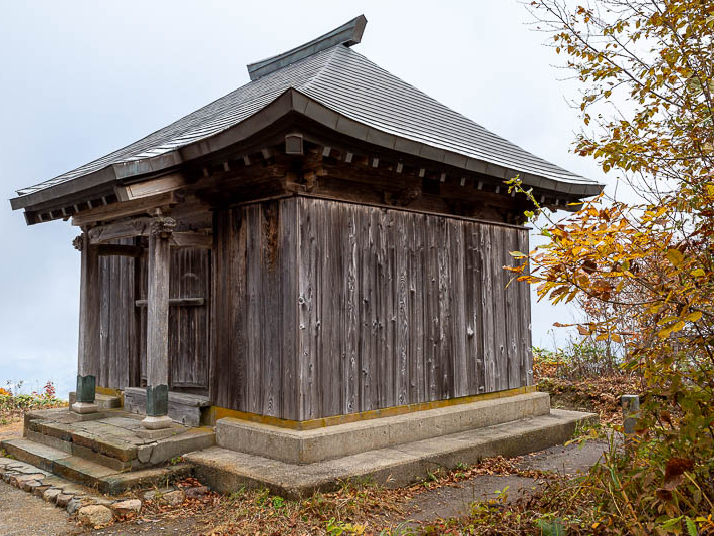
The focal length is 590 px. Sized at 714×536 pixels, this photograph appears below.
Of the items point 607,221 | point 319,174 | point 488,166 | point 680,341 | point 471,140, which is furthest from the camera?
point 471,140

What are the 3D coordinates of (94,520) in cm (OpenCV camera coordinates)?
(-234, 225, 525)

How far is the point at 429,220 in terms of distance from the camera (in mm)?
7419

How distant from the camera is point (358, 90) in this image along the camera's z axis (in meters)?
8.02

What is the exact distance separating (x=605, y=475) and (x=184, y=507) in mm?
3774

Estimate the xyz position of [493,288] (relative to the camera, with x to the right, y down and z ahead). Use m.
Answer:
(1.91, 0.28, 8.25)

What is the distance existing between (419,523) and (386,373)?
6.96 feet

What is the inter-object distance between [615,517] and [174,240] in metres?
5.19

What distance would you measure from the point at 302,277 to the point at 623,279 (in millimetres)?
3291

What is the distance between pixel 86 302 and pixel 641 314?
7.23m

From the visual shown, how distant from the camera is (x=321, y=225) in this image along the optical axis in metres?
6.28

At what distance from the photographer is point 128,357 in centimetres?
846

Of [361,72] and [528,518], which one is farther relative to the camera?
[361,72]

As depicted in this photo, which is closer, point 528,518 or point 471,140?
point 528,518

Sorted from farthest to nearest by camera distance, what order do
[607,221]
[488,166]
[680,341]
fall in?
[488,166]
[680,341]
[607,221]

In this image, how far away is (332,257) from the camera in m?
6.36

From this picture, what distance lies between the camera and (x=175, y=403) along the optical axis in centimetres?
723

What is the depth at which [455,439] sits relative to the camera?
6.90m

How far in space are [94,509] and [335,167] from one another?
404cm

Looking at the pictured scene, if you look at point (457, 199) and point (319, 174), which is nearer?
point (319, 174)

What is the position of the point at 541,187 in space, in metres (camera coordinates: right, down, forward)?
(2.53, -1.10, 8.06)

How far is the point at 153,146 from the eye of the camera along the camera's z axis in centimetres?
817

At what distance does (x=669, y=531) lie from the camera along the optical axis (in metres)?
3.20
